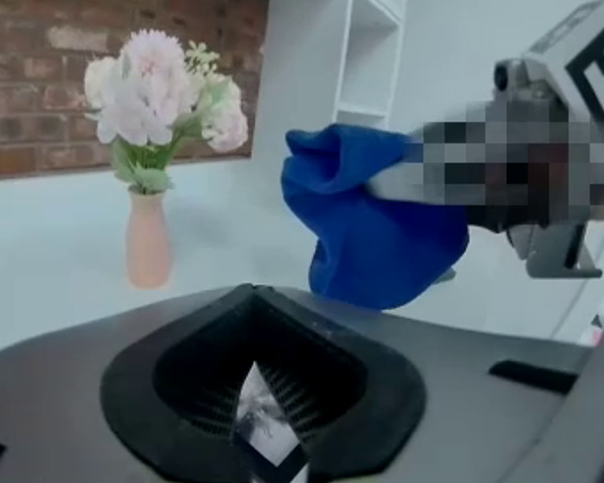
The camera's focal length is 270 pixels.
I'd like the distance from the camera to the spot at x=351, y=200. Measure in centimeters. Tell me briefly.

In camera coordinates, the spot at x=351, y=200 has a depth of 17.7 centimeters.

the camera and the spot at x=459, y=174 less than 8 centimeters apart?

no

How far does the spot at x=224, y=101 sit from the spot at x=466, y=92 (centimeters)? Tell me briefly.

The spot at x=466, y=92 and the spot at x=224, y=101 are 97.2 centimeters apart.

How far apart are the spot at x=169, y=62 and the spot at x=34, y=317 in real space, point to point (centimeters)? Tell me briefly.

The distance separating the spot at x=169, y=62 and the spot at x=34, y=317 is roughly 30.9 centimeters.

